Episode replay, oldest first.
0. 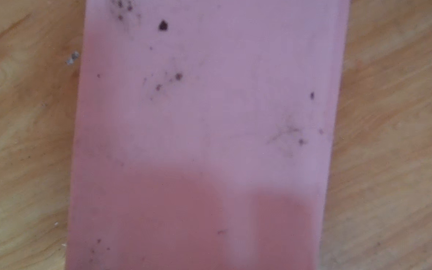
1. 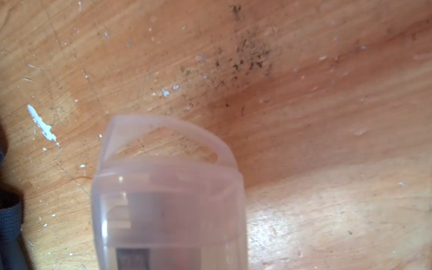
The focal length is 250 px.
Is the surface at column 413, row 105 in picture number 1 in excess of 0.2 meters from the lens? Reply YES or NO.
NO
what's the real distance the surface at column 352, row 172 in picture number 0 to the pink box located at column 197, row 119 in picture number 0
0.076 meters
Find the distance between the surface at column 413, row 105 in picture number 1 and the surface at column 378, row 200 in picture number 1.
0.044 meters
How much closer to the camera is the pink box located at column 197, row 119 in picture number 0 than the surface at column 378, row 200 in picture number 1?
0.054 meters
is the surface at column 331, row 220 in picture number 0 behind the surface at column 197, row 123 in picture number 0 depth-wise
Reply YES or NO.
YES
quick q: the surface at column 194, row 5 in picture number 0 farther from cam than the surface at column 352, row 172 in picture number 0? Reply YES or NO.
NO
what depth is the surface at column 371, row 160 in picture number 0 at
0.115 meters
